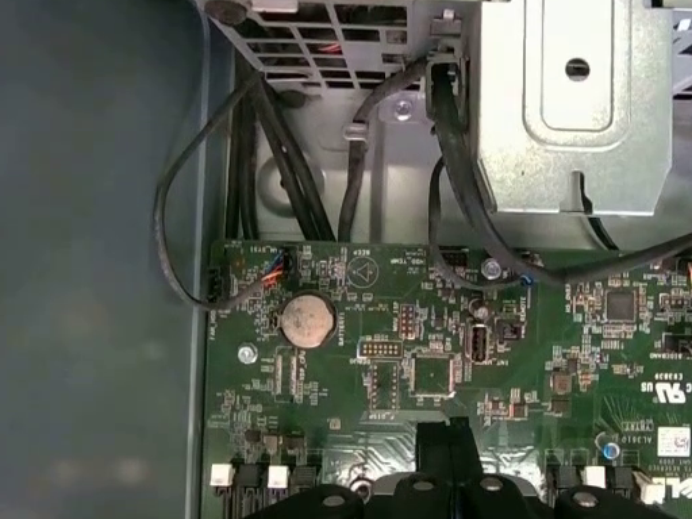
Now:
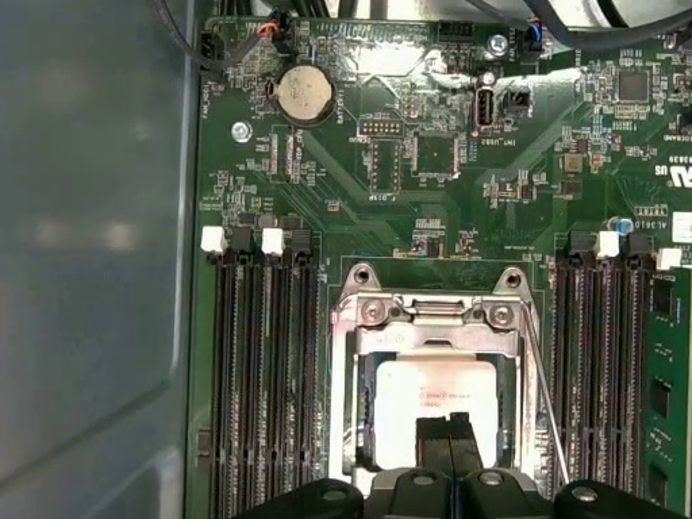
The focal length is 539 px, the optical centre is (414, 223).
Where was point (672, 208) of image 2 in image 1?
[657, 424]
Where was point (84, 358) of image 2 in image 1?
out of view
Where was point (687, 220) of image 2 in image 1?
[671, 435]
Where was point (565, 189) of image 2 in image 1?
[555, 408]
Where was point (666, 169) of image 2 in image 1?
[652, 386]
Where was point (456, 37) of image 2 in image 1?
[451, 260]
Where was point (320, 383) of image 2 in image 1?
out of view
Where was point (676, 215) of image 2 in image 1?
[661, 430]
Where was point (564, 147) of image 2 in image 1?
[554, 366]
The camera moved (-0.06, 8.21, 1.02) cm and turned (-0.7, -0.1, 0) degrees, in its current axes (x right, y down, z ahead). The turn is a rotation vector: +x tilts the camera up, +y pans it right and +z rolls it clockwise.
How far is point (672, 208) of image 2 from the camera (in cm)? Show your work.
Same point in image 1: (657, 424)
Lens distortion: small
With the camera's turn undone = (657, 424) rotated by (0.7, 0.1, 0) degrees = (657, 417)
Disparity in y = 417 − 208 = 209 px
Pixels from centre = 417 − 223 = 194 px
Depth = (focal length × move down − pixels from centre × move ahead) / disparity = (539 × 8.21 − 194 × 1.02) / 209 = (4425.19 − 197.88) / 209 = 4227.31 / 209 = 20.2 cm
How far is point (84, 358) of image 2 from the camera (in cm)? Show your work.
Same point in image 1: out of view, so can't triangulate
Estimated depth ≈ 13.7 cm
